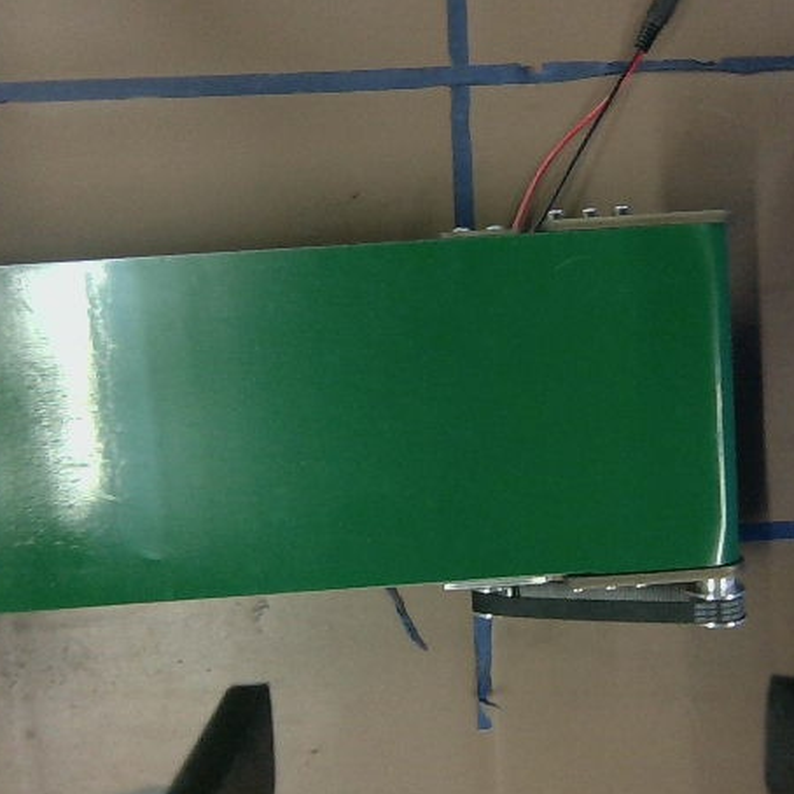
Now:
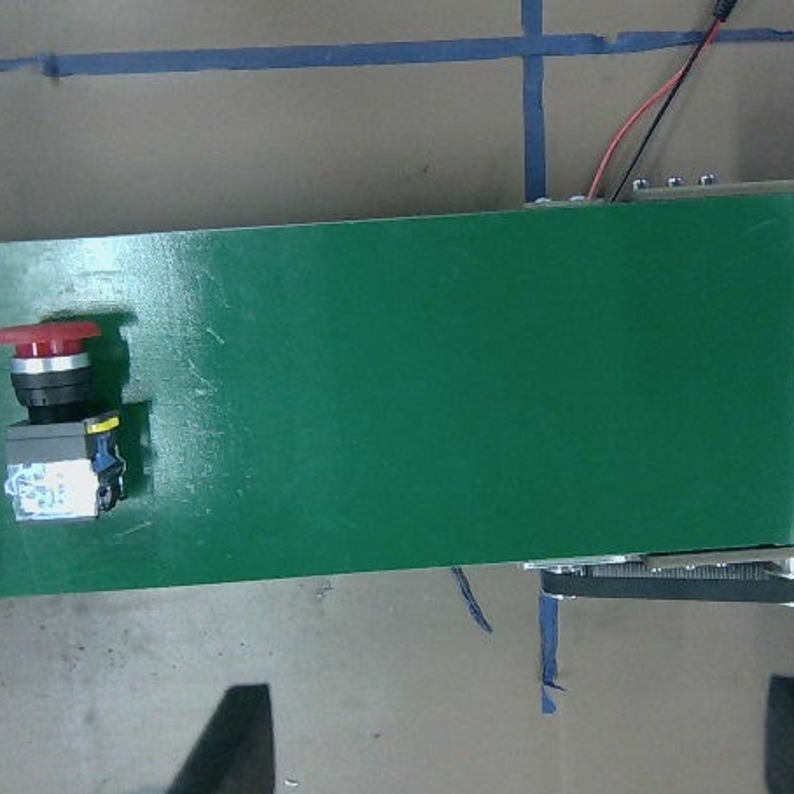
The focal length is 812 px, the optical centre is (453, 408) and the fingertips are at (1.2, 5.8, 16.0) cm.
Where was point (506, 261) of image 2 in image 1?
[420, 290]
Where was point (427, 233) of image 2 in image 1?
[340, 262]
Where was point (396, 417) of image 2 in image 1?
[310, 442]
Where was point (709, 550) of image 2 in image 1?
[628, 571]
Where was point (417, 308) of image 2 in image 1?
[330, 336]
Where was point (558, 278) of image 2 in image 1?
[473, 307]
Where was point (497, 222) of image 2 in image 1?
[411, 252]
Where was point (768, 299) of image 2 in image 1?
[682, 327]
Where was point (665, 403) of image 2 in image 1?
[582, 427]
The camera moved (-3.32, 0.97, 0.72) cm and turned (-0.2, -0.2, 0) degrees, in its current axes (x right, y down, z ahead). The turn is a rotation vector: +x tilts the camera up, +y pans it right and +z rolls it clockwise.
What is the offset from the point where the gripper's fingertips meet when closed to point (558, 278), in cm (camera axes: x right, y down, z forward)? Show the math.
In image 1: (473, 307)
Lens distortion: small
With the camera's turn undone = (473, 307) rotated by (0.2, 0.2, 0) degrees = (476, 304)
Parallax in x = 476 - 558 = -82 px
Pixels from centre = 476 - 453 = 23 px
Depth = (focal length × move right - pixels from centre × move ahead) / parallax = (812 × (-3.32) - 23 × 0.72) / (-82) = (-2695.84 - 16.56) / (-82) = -2712.4 / (-82) = 33.1 cm
Right of the camera = (x - centre x) × depth / focal length = (558 - 453) × 33.1 / 812 = 4.3 cm
Down from the camera = (y - centre y) × depth / focal length = (278 - 408) × 33.1 / 812 = -5.3 cm
Offset = (right, down, depth) - fingertips = (4.3, -5.3, 33.1) - (1.2, 5.8, 16.0) = (3.1, -11.1, 17.1) cm
If I closed now, would that point be between the fingertips? no
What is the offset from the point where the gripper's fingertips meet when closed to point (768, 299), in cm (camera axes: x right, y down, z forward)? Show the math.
In image 1: (682, 327)
Lens distortion: small
With the camera's turn undone = (682, 327) rotated by (0.2, 0.2, 0) degrees = (685, 324)
Parallax in x = 685 - 768 = -83 px
Pixels from centre = 685 - 453 = 232 px
Depth = (focal length × move right - pixels from centre × move ahead) / parallax = (812 × (-3.32) - 232 × 0.72) / (-83) = (-2695.84 - 167.04) / (-83) = -2862.88 / (-83) = 34.5 cm
Right of the camera = (x - centre x) × depth / focal length = (768 - 453) × 34.5 / 812 = 13.4 cm
Down from the camera = (y - centre y) × depth / focal length = (299 - 408) × 34.5 / 812 = -4.6 cm
Offset = (right, down, depth) - fingertips = (13.4, -4.6, 34.5) - (1.2, 5.8, 16.0) = (12.2, -10.4, 18.5) cm
If I closed now, would that point be between the fingertips? no
